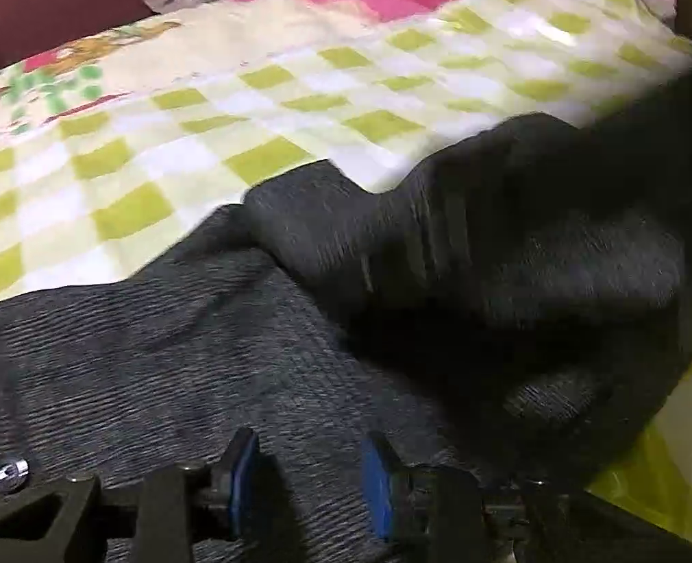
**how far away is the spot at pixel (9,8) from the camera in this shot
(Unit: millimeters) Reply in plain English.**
In this image, the depth of the spot at pixel (9,8) is roughly 1448 mm.

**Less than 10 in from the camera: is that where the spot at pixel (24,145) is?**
No

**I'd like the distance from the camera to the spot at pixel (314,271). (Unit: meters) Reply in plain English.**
The spot at pixel (314,271) lies at roughly 0.205 m from the camera.

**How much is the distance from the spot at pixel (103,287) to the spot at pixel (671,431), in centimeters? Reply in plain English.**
The distance from the spot at pixel (103,287) to the spot at pixel (671,431) is 25.2 cm.

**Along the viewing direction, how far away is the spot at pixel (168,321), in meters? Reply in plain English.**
The range from the camera to the spot at pixel (168,321) is 0.204 m.

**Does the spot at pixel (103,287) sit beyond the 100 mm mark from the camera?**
Yes

